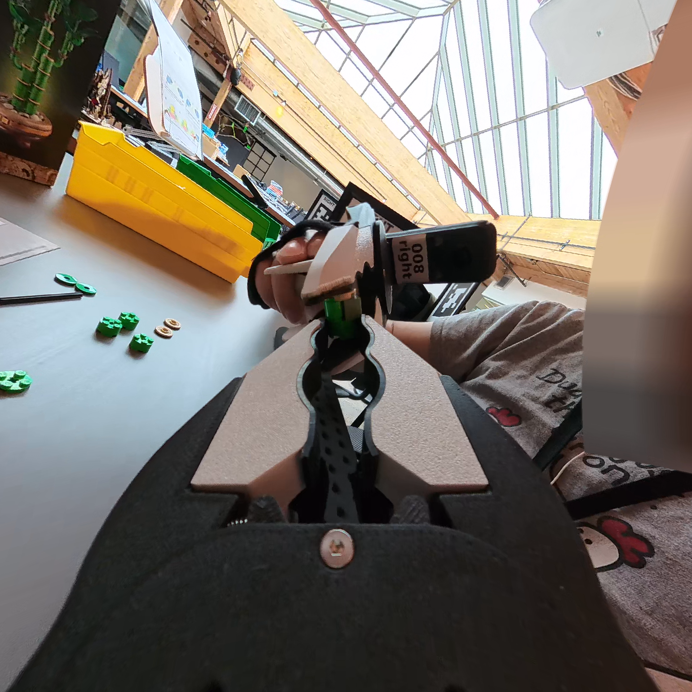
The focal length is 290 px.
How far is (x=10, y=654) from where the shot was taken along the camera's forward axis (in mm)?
102

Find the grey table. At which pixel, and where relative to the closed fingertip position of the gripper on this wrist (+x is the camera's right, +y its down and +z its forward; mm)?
(93,430), offset (-158, 68, 29)

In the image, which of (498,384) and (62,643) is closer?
(62,643)

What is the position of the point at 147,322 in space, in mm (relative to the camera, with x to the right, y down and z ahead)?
(-210, -25, 307)

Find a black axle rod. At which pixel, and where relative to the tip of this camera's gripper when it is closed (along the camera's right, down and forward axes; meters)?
(41, 298), offset (-0.249, -0.024, 0.085)

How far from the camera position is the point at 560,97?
4.479m

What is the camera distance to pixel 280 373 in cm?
9.7

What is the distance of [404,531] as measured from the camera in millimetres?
52

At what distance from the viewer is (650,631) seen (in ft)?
0.615

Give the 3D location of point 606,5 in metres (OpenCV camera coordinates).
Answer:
(1.295, -1.693, 1.444)

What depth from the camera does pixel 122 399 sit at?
21.3 centimetres

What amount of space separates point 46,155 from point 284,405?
0.559 meters

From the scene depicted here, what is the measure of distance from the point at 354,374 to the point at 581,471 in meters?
0.894

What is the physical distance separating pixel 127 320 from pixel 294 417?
10.79 inches

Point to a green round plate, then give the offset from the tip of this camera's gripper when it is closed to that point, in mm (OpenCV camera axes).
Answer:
(13, 381), offset (-199, 36, 21)

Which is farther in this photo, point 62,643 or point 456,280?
point 456,280

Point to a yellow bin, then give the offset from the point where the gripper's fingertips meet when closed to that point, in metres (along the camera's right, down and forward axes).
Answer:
(161, 202), offset (-0.296, -0.217, 0.314)

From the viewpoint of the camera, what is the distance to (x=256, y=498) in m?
0.062

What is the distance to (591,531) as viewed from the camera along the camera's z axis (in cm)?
23.5

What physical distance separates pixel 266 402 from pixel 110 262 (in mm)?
397
